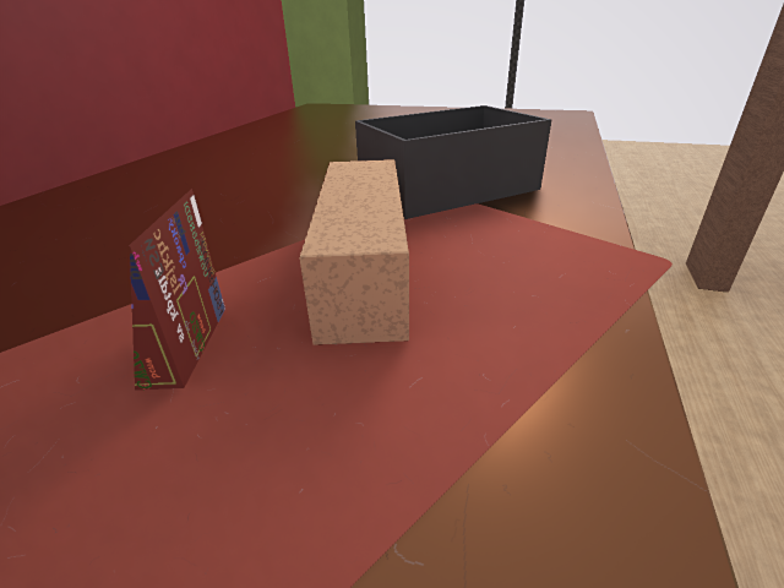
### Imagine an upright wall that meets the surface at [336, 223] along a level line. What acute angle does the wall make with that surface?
About 90°.

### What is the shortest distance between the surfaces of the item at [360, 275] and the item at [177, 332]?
About 7 cm.

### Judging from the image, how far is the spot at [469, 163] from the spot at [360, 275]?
About 25 cm.

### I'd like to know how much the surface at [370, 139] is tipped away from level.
About 90°.

